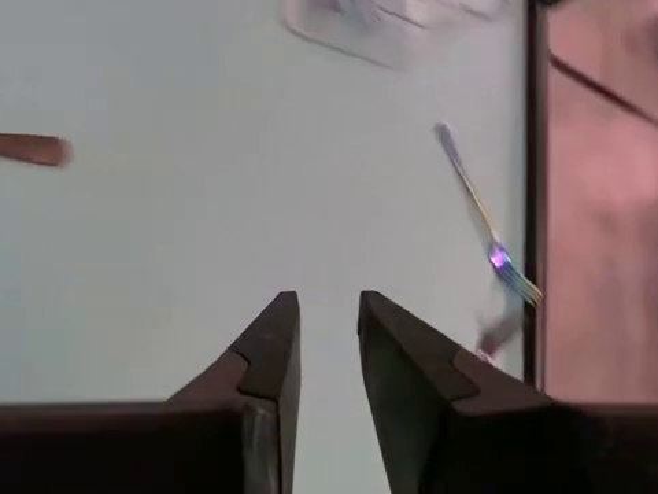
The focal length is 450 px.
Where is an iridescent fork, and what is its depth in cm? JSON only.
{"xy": [513, 279], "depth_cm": 47.1}
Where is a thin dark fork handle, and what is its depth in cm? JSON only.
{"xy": [41, 150], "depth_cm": 28.6}
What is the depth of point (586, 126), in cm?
215.3
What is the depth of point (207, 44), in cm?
35.3
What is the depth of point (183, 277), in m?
0.319
